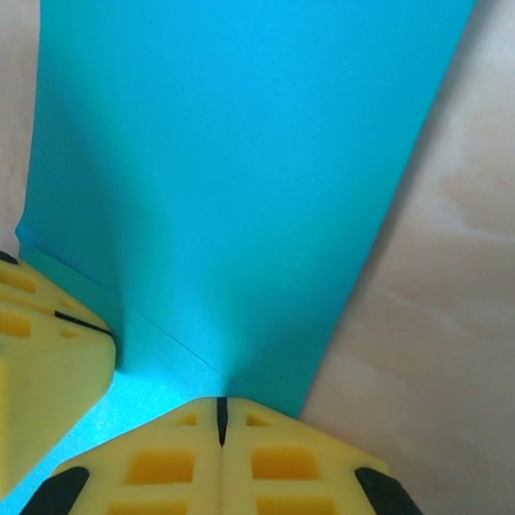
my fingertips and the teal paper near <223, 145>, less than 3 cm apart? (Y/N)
N.
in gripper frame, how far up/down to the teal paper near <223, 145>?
5.7 cm up.
